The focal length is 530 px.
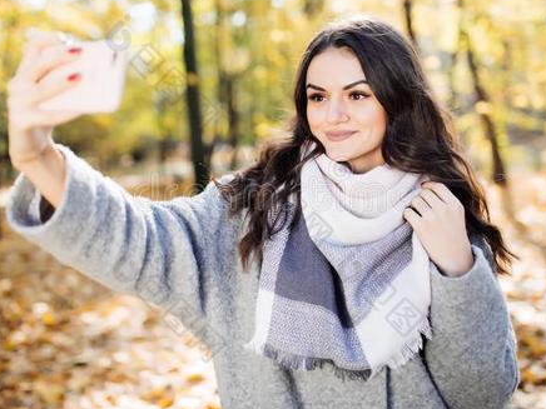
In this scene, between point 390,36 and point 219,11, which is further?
point 219,11

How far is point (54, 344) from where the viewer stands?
15.3ft

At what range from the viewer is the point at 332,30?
1766 mm

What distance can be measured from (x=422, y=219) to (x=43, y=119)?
104 cm

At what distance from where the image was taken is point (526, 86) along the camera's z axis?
471 inches

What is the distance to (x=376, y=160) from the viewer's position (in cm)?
184

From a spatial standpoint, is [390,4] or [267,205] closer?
[267,205]

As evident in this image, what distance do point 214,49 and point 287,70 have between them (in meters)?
2.03

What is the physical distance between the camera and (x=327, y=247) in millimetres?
1599

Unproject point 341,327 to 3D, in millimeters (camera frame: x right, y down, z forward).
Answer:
(199, 356, 1570)

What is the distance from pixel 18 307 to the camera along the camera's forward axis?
5.39 meters

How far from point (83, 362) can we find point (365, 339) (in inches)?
135

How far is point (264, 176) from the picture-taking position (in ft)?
5.93

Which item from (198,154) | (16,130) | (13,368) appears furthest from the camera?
(198,154)

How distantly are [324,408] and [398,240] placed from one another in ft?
1.80

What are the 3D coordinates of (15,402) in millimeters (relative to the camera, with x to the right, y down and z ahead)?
(-1728, 1327, 3645)

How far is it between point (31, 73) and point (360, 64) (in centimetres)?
103

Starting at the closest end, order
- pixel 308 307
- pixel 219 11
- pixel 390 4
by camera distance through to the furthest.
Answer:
pixel 308 307 < pixel 390 4 < pixel 219 11

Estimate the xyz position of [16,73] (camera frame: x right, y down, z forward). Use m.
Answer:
(-0.50, -0.26, 1.04)

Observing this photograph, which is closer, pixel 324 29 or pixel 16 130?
pixel 16 130

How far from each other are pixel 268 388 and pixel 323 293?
33 centimetres

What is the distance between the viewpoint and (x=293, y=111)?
2.05m

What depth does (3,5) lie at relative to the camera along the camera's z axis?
8.49m
